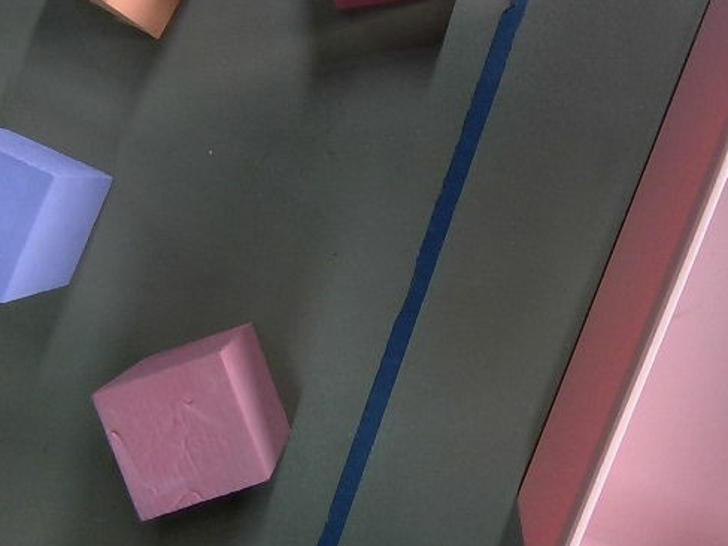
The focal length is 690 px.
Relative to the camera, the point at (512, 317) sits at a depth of 13.4 inches.
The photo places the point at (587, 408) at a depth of 11.2 inches.
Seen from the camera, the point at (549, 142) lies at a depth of 13.0 inches.
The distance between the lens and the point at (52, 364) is 14.0 inches.
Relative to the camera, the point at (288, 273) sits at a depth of 13.6 inches.
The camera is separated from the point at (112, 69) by 13.3 inches.
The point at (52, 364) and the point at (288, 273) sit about 5.1 inches from each other.
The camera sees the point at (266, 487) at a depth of 14.1 inches.
